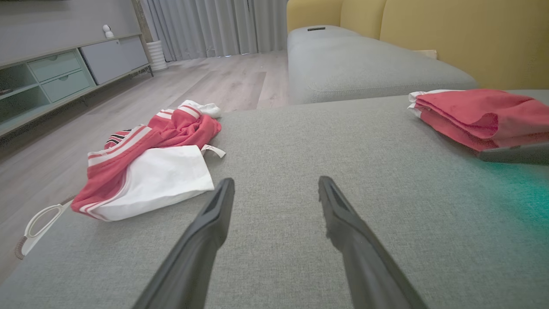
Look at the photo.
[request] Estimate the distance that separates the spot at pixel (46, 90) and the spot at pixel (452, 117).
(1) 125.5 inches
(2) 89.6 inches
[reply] (2)
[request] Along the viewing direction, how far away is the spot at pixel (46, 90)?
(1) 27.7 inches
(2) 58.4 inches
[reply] (2)
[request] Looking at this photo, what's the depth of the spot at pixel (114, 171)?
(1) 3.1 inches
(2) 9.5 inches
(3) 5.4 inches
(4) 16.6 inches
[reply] (2)
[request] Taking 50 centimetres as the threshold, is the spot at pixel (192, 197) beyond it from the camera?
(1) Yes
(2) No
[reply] (2)
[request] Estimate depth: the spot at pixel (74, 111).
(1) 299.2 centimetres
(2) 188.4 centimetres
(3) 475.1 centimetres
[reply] (2)
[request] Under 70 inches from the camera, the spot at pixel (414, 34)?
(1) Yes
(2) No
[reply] (1)
